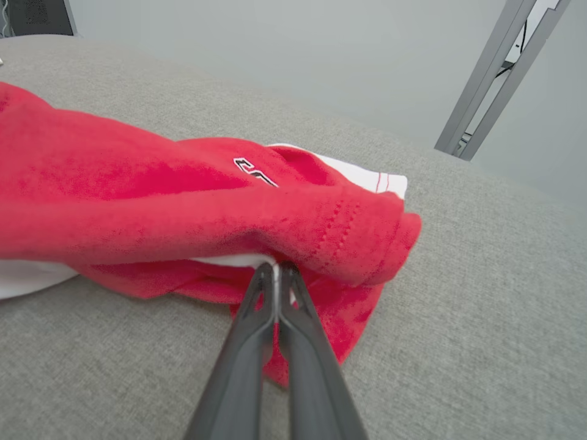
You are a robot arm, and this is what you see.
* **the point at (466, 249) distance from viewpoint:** 0.17 m
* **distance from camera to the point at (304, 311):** 0.08 m
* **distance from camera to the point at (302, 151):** 0.17 m
